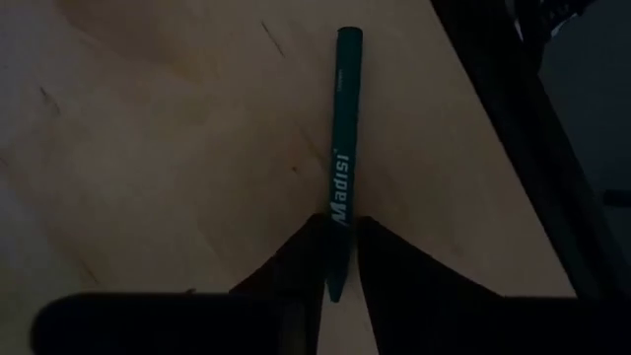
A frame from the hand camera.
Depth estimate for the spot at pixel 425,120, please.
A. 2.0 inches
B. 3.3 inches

B

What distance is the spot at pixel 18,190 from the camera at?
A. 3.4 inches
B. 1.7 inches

A

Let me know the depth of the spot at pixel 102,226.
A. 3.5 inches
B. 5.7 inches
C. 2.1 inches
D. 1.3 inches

A

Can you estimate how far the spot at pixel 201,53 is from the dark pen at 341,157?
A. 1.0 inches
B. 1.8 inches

B

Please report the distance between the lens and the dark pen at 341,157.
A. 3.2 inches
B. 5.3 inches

A

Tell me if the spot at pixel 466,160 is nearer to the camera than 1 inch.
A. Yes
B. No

B

